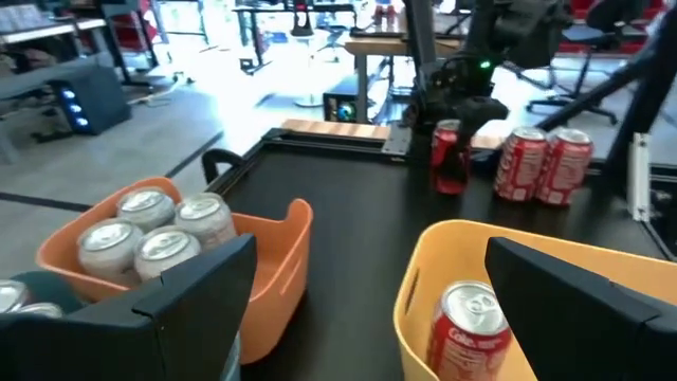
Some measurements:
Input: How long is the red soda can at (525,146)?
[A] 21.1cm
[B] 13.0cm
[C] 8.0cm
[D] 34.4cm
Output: B
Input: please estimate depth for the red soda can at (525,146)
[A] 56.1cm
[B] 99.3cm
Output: A
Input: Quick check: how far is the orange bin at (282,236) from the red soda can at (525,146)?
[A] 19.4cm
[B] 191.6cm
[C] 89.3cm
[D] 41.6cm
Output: D
